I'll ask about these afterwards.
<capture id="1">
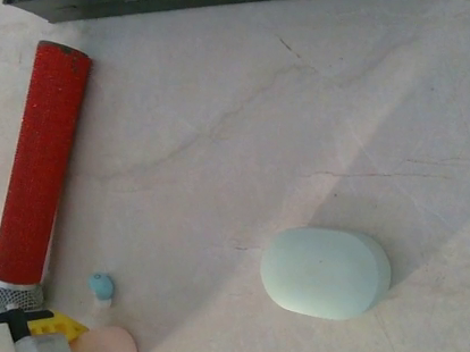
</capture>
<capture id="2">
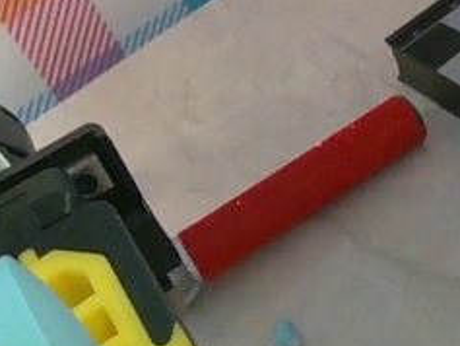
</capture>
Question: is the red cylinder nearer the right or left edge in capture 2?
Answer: Right

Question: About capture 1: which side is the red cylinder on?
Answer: Left

